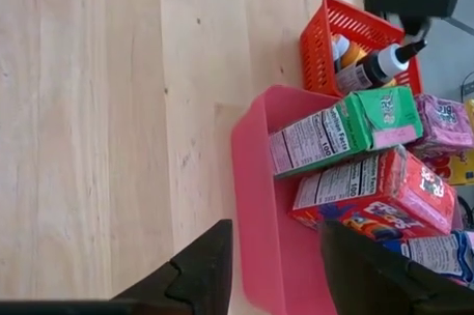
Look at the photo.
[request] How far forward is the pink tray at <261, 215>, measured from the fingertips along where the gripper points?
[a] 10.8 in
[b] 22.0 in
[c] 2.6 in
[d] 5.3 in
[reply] [d]
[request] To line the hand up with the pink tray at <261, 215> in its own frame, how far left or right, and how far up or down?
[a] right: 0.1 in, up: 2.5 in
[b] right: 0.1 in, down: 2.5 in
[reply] [b]
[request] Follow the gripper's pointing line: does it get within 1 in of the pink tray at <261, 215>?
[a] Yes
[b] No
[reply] [b]
